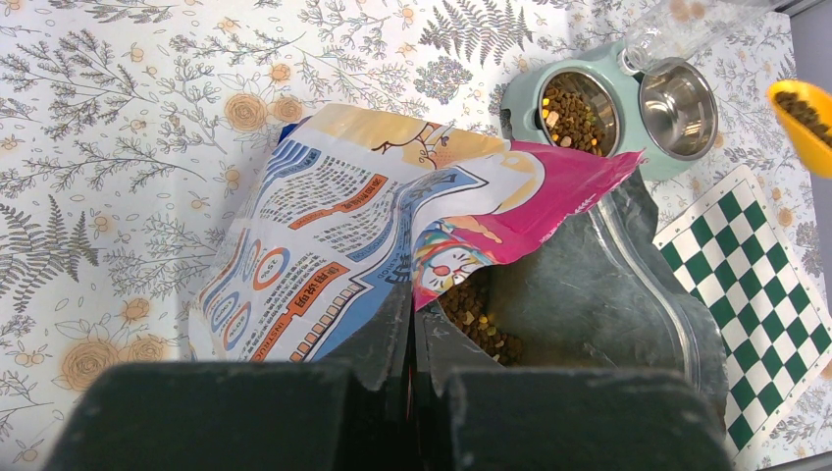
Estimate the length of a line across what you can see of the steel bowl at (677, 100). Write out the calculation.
Actual size ≈ 11.8 cm
Opposite edges: (666, 73), (695, 159)
Size in the image = sqrt((695 - 666)^2 + (159 - 73)^2) = 91 px
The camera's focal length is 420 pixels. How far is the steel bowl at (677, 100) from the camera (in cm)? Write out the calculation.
Distance = focal length * actual size / size in the image = 420 * 11.8 / 91 = 54.5 cm
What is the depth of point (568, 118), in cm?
50.3
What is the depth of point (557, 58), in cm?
54.8
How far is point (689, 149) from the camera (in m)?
0.545
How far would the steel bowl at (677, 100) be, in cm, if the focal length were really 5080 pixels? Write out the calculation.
Distance = focal length * actual size / size in the image = 5080 * 11.8 / 91 = 658.7 cm
